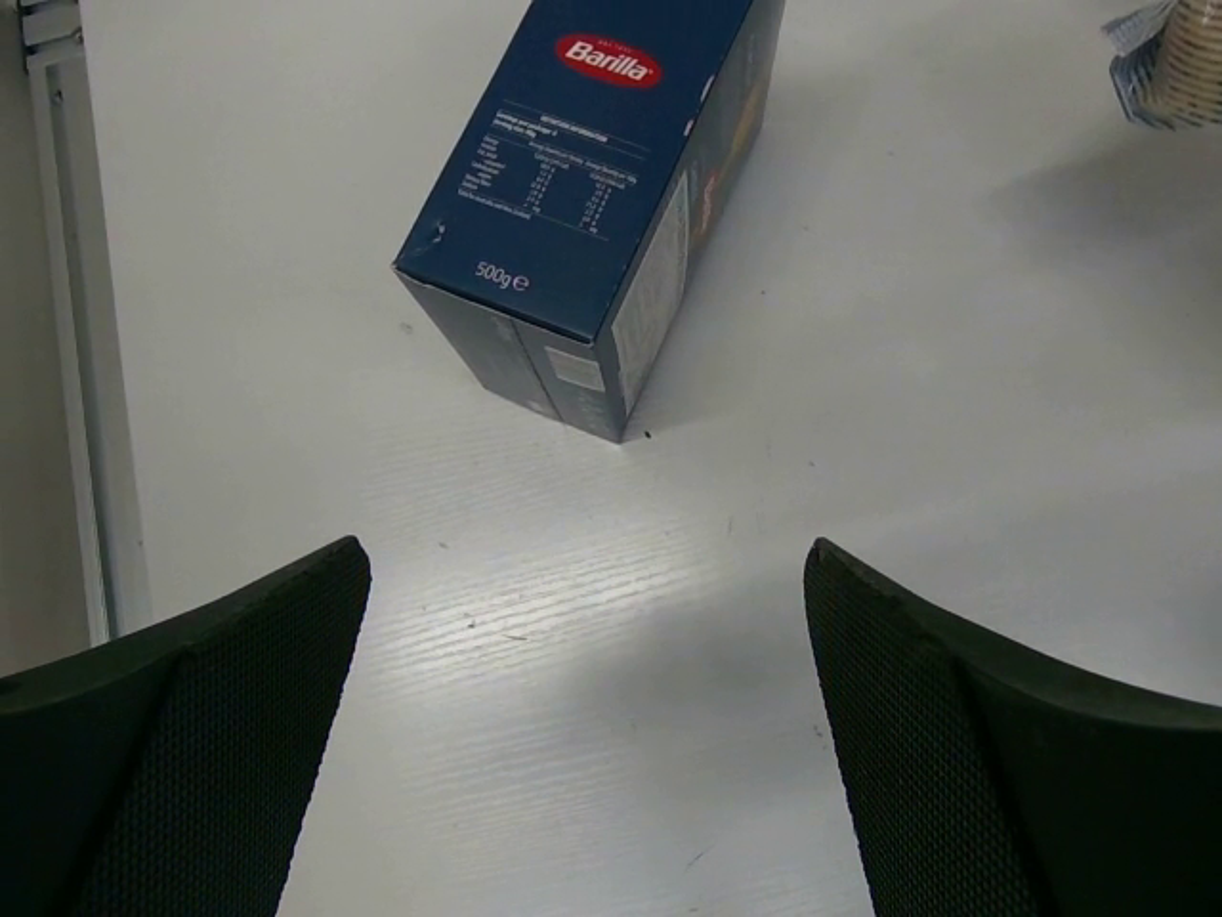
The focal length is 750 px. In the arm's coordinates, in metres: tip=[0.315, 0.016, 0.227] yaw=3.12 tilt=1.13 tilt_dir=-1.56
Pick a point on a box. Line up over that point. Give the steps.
Box: pixel (548, 256)
Where the gripper would land: (624, 609)
Error right in the image ≈ -0.020 m
Error up in the image ≈ 0.107 m
Image right, in the arm's axes = (cos(yaw), sin(yaw)) = (cos(3.12), sin(3.12)) = (-1.000, 0.022)
Image up, in the arm's axes = (-sin(yaw), cos(yaw)) = (-0.022, -1.000)
Move = error right * image right + error up * image up = -0.020 * (-1.000, 0.022) + 0.107 * (-0.022, -1.000) = (0.018, -0.107) m
Target = tip + move = (0.315, 0.016) + (0.018, -0.107) = (0.333, -0.091) m
Length of the move = sqrt(0.018^2 + (-0.107)^2) = 0.109 m
Lined up already (within 0.02 m)? 0.109 >= 0.02, so no
